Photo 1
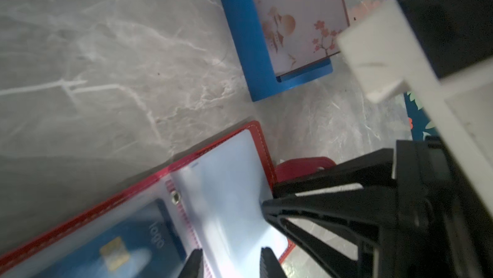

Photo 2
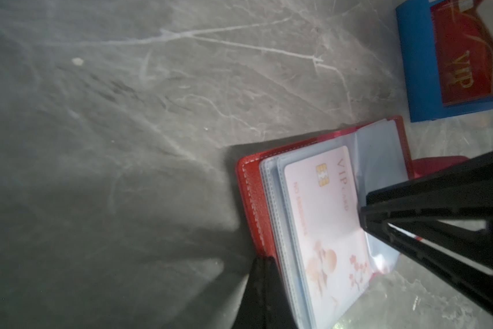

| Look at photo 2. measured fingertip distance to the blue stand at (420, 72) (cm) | 20.3 |
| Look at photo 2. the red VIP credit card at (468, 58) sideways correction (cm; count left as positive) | -17.6 |
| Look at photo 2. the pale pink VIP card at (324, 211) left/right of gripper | right |
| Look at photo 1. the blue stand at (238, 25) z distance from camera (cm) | 15.3 |
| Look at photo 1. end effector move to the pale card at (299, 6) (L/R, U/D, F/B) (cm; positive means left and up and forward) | -4.7, +10.0, +10.5 |
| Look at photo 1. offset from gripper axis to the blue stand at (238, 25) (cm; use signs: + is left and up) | -0.5, +8.9 |
